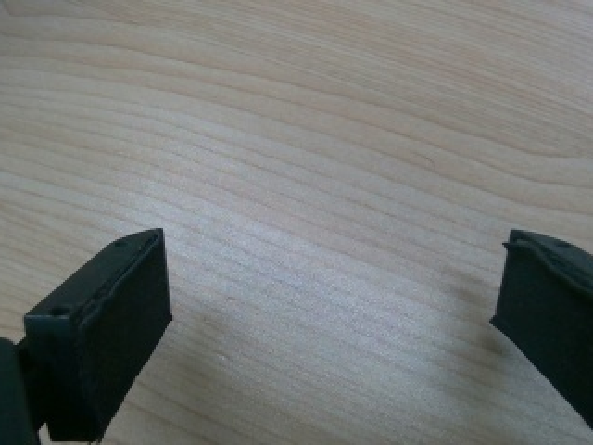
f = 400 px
The Euclidean distance from the wooden table near (323, 112) to the surface at (36, 336) measures 108 millimeters.
The range from the camera to the wooden table near (323, 112) is 139 millimeters.
Looking at the surface at (545, 360) and the surface at (430, 414), what sits nearer the lens is the surface at (545, 360).
